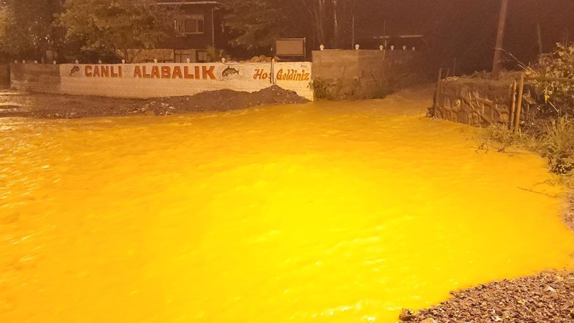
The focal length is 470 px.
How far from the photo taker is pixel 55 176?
8.24 metres

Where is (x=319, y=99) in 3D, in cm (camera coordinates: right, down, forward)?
(116, -221, 1667)

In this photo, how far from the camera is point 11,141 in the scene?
11.3 metres

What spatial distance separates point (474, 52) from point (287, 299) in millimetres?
20876

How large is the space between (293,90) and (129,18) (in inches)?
363

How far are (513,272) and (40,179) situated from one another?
290 inches

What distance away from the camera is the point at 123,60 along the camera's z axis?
20712mm

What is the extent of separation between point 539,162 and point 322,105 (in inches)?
330

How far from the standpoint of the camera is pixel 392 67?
18.4m

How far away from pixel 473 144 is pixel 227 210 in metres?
5.77

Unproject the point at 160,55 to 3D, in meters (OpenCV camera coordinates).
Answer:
(-7.48, -6.30, 27.80)

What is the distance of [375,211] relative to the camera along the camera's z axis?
6.19 m

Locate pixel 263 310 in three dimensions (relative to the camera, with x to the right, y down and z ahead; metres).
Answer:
(-0.20, 1.30, 4.13)

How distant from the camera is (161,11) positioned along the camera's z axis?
21879mm

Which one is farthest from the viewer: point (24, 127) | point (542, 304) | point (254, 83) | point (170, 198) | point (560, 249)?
point (254, 83)

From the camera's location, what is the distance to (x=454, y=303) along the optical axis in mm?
3960

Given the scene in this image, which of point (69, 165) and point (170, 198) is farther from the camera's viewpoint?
point (69, 165)

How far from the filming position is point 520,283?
13.7ft

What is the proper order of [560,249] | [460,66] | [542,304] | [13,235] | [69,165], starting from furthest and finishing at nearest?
[460,66], [69,165], [13,235], [560,249], [542,304]

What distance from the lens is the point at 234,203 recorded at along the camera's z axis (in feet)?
21.9

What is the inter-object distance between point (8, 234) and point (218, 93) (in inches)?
455

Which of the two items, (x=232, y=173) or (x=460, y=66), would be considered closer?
(x=232, y=173)

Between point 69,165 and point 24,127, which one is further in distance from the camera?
point 24,127
